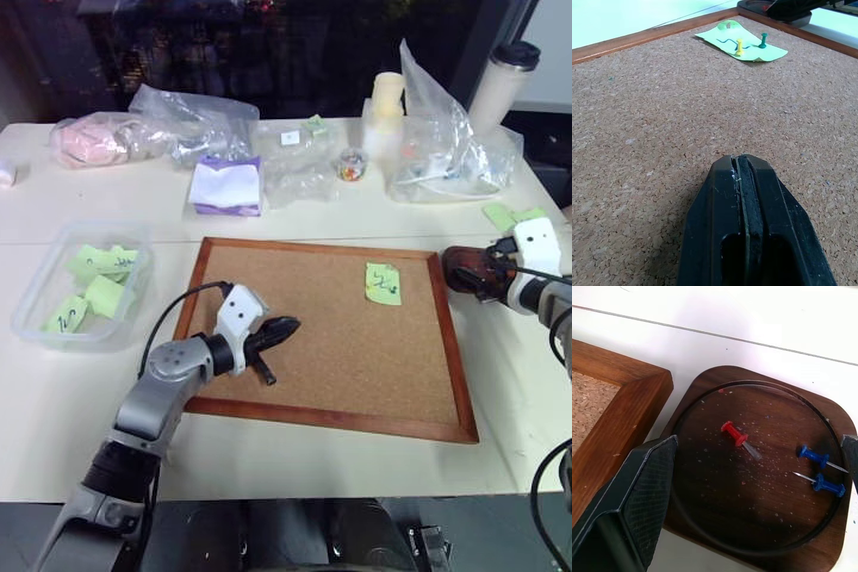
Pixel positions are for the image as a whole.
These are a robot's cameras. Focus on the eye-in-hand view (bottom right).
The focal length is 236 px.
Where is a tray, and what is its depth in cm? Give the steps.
Position in the image: (713, 393)
Edge pixels: (729, 556), (788, 384)
Span in pixels = √((788 - 729)² + (556 - 384)²) = 182 px
Physical span ≈ 9.7 cm
Distance = focal length · physical span / span in pixels = 236 · 9.7 / 182 = 12.6 cm
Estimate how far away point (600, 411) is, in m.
0.12
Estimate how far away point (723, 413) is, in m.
0.13
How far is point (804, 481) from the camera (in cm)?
11.4
